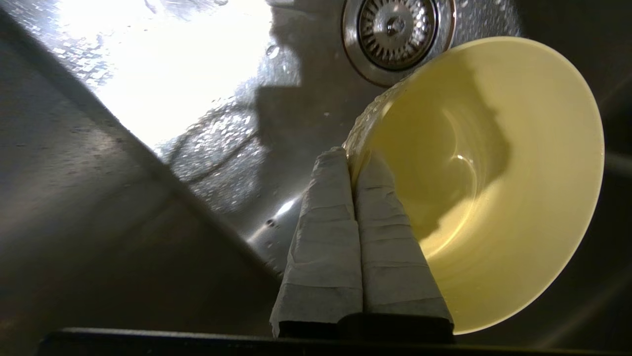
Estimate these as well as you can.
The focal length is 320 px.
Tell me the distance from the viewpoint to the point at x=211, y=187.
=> In this image, the depth of the point at x=211, y=187 is roughly 34.6 cm.
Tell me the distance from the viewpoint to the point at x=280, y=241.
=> In this image, the depth of the point at x=280, y=241 is roughly 37.3 cm.
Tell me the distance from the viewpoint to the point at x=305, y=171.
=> In this image, the depth of the point at x=305, y=171 is roughly 36.2 cm.
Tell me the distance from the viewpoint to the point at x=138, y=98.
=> In this image, the depth of the point at x=138, y=98 is roughly 29.5 cm.
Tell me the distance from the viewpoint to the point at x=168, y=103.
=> In this image, the depth of the point at x=168, y=103 is roughly 30.3 cm.
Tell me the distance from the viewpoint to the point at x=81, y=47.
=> In this image, the depth of the point at x=81, y=47 is roughly 26.8 cm.
